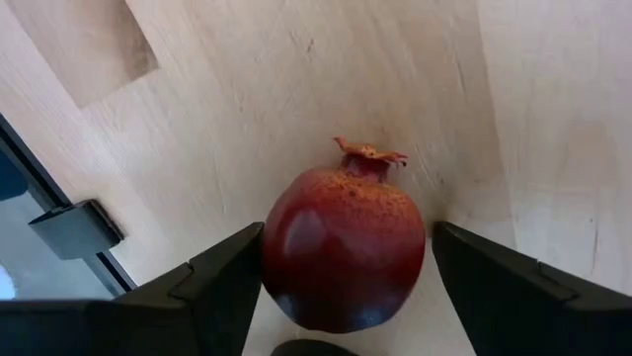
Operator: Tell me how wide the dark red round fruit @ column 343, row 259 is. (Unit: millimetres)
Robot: roughly 45 mm
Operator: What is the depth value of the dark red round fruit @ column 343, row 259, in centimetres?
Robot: roughly 8.1 cm
